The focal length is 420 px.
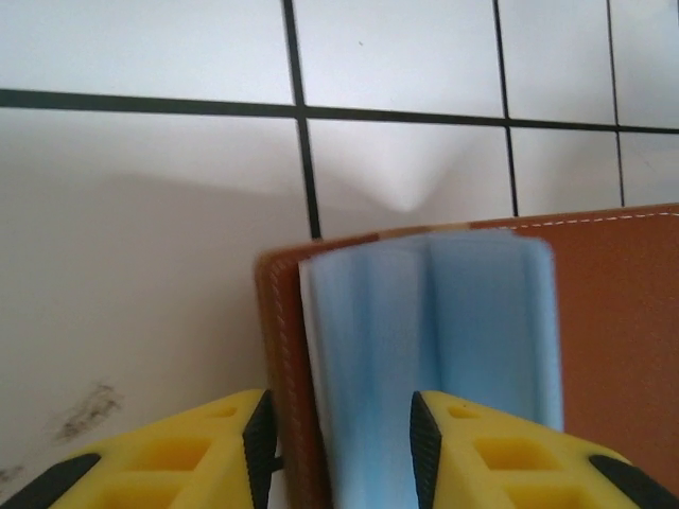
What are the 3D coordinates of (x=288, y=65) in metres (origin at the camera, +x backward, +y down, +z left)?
(-0.122, -0.056, 0.014)

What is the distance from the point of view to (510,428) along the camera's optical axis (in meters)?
0.072

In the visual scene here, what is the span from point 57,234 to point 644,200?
29.3 cm

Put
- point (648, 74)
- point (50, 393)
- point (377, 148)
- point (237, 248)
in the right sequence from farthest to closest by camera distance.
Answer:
point (648, 74)
point (377, 148)
point (237, 248)
point (50, 393)

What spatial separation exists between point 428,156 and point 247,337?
90mm

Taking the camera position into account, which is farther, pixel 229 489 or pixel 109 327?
pixel 109 327

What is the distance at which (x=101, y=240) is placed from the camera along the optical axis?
0.096 metres

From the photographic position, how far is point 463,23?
0.534ft

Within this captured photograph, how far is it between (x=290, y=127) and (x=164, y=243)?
0.049m

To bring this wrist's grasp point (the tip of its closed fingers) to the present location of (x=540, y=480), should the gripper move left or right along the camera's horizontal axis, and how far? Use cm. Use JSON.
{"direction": "right", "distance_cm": 2.7}

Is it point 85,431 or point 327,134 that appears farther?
point 327,134

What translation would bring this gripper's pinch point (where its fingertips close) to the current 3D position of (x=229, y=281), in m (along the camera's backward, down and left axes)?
(-0.019, -0.028, 0.030)

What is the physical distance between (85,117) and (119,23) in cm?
2.4

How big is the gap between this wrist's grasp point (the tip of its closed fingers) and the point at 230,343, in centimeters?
3.7

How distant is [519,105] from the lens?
182mm

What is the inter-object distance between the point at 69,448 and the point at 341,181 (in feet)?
0.322

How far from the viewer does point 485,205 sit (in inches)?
6.67

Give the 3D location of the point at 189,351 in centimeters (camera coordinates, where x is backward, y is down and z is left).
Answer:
(-10.7, 2.4, 3.8)

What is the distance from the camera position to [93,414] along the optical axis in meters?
0.095

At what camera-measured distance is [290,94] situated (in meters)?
0.122

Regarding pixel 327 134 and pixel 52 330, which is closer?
pixel 52 330

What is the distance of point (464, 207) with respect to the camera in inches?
6.39

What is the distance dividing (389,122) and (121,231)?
0.091 metres

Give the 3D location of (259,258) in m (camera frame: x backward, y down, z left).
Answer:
(-0.115, 0.000, 0.021)

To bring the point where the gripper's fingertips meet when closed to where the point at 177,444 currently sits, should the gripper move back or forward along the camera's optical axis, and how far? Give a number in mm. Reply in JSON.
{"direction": "back", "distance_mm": 23}

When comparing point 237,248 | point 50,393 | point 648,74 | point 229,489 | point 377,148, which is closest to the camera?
point 229,489

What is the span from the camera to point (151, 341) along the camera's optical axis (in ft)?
0.334
